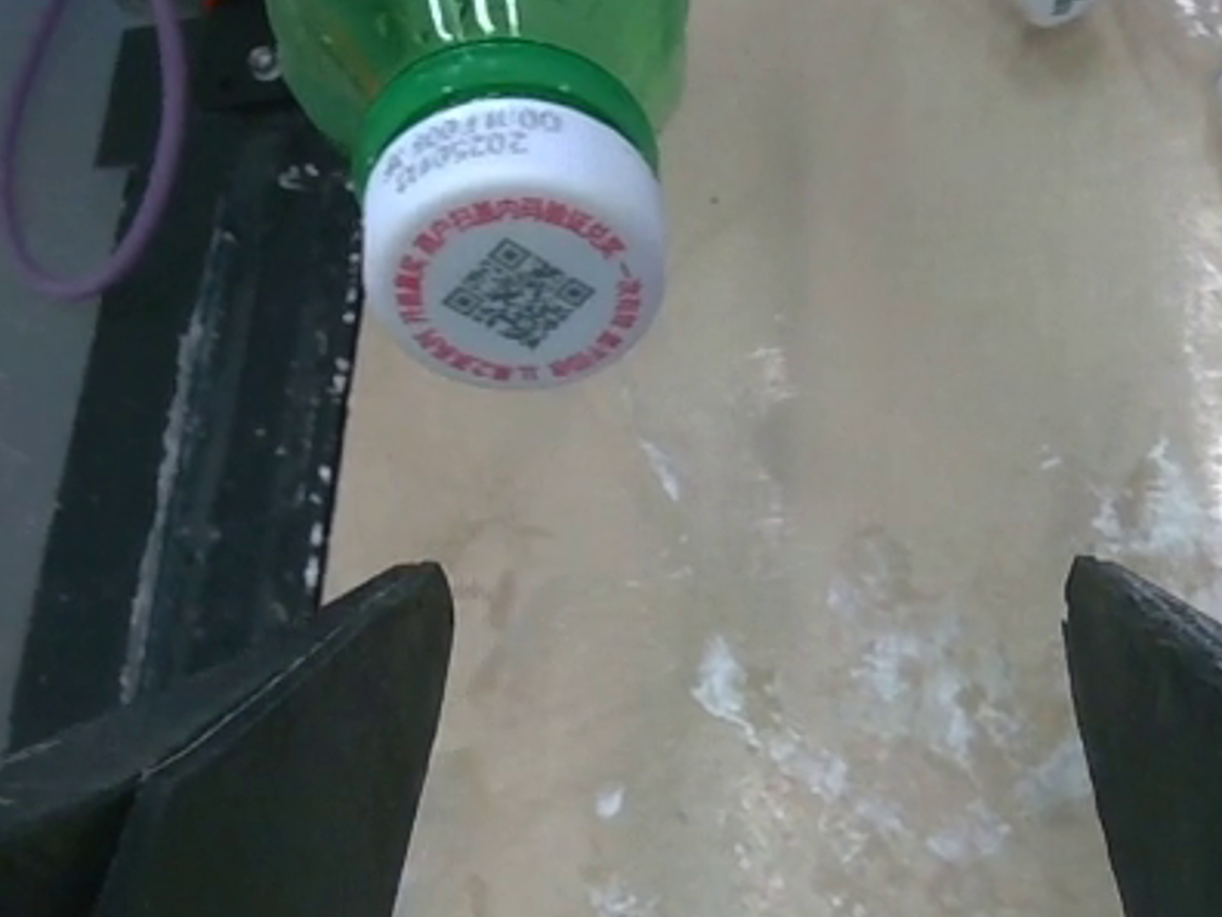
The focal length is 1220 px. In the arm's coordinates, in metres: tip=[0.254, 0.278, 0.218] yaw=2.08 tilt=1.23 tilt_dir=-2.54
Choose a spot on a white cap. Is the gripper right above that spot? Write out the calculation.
White cap: pixel (507, 211)
Going straight down, the gripper lands at: (945, 752)
Offset right in the image: about -0.008 m
Offset up in the image: about 0.024 m
Image right, in the arm's axes = (cos(yaw), sin(yaw)) = (cos(2.08), sin(2.08)) = (-0.487, 0.873)
Image up, in the arm's axes = (-sin(yaw), cos(yaw)) = (-0.873, -0.487)
Move = offset right * image right + offset up * image up = -0.008 * (-0.487, 0.873) + 0.024 * (-0.873, -0.487) = (-0.017, -0.019) m
Target = tip + move = (0.254, 0.278) + (-0.017, -0.019) = (0.237, 0.259) m
Length of the move = sqrt((-0.017)^2 + (-0.019)^2) = 0.025 m
Lined up (within 0.02 m)? 0.025 >= 0.02, so no
